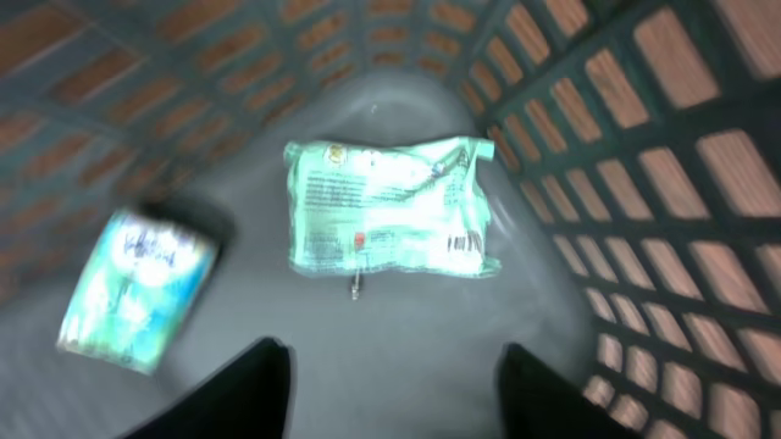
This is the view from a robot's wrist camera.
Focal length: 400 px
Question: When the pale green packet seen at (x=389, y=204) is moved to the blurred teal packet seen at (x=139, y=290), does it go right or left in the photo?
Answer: left

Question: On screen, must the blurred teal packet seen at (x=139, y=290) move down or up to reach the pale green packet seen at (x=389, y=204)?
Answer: up

